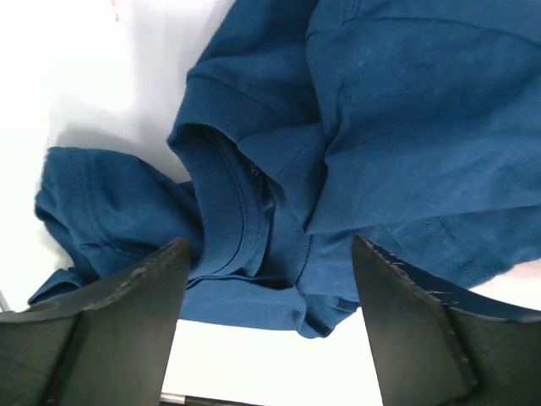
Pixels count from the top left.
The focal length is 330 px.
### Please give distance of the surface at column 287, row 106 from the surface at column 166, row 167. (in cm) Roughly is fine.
7 centimetres

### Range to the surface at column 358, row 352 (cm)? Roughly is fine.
26 centimetres

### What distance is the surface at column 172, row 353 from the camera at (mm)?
269 millimetres

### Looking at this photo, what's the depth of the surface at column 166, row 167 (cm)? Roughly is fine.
18 centimetres

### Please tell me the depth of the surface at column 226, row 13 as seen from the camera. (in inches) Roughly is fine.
5 inches

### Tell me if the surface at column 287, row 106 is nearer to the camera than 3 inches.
no

